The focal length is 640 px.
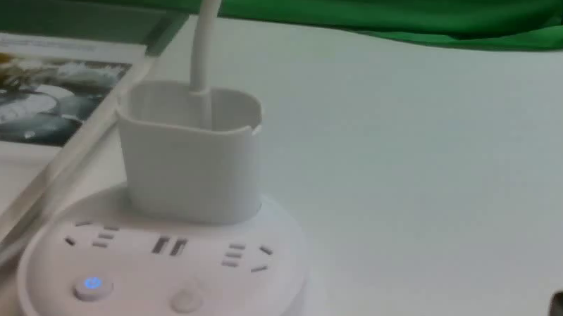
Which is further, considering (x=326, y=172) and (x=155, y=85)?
(x=326, y=172)

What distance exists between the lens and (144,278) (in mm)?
299

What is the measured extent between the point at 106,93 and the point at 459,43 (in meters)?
0.361

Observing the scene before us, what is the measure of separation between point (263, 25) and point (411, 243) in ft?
1.156

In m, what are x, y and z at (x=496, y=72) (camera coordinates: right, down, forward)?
(0.200, -0.081, 0.581)

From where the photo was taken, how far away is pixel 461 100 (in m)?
0.532

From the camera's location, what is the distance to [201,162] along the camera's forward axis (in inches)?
12.31

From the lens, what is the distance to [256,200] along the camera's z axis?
33.7cm

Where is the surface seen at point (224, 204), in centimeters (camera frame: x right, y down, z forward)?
(-2.8, 2.3, 32.6)

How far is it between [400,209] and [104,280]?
0.187m

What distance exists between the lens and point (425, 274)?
0.349 metres

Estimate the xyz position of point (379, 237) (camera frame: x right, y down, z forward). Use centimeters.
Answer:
(5.8, 4.8, 37.7)

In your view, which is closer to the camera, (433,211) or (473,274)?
(473,274)

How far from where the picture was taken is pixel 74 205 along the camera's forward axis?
34.5 cm

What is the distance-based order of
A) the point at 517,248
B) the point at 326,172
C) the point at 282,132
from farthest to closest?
1. the point at 282,132
2. the point at 326,172
3. the point at 517,248

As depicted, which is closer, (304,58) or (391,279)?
(391,279)

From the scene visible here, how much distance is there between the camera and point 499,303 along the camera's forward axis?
0.330m

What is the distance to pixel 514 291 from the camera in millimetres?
338

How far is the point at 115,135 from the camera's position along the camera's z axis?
45.6 centimetres

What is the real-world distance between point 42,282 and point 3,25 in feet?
1.229

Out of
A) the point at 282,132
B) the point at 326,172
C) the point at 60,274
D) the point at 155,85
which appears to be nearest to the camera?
the point at 60,274

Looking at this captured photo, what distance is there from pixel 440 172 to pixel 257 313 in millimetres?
202

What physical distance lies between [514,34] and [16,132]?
472mm
